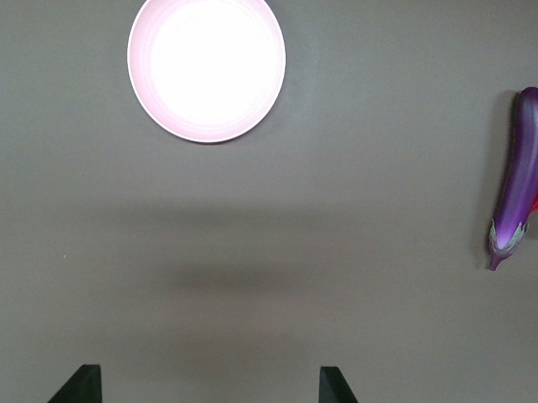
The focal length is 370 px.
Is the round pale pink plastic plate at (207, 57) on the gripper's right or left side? left
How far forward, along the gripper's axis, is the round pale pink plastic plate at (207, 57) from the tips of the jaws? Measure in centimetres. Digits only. 33.7
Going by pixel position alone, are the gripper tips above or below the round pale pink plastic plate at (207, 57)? below
